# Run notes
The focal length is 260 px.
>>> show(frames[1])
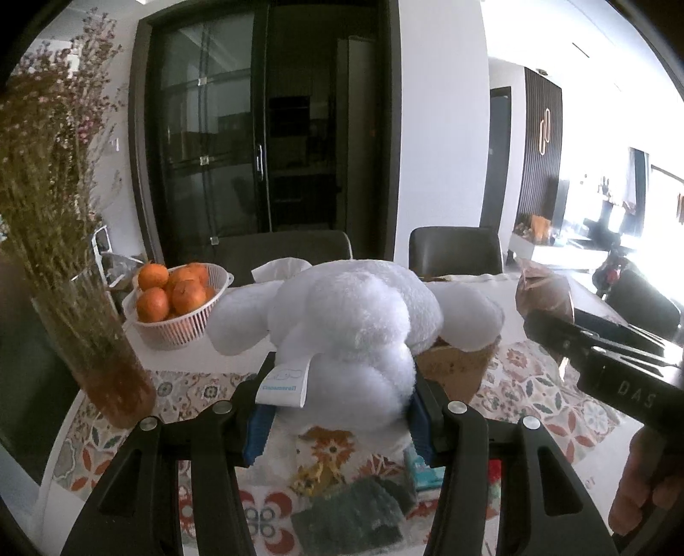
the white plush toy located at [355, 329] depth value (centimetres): 8.9
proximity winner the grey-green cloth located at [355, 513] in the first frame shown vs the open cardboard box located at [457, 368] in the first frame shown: grey-green cloth
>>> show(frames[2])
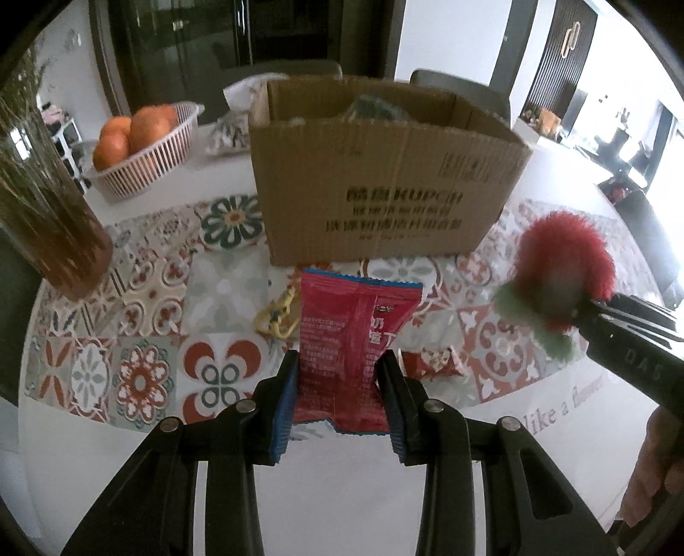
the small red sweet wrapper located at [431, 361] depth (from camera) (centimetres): 20.5
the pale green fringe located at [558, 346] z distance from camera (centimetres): 11.3
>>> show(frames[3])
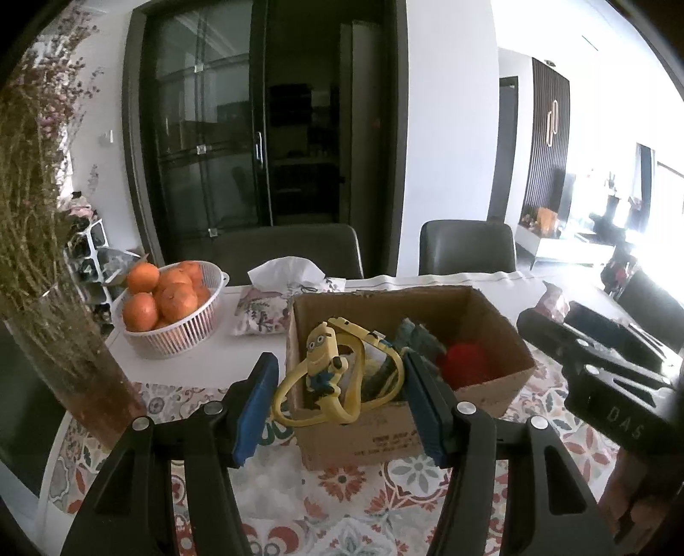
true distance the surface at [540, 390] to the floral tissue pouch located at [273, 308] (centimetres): 48.2
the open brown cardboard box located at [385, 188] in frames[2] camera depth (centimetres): 18.8
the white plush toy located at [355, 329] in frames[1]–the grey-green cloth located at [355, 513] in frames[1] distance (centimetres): 21.4
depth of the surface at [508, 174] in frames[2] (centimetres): 17.7
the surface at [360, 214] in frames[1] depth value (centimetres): 165.3
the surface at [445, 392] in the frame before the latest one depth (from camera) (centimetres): 21.0
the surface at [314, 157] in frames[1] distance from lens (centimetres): 143.8
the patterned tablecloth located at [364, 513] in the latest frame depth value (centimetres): 20.8
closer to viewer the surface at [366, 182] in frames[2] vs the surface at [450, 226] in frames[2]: surface at [366, 182] in frames[2]
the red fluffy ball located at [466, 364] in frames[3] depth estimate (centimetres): 25.4
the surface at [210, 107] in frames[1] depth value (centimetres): 108.6
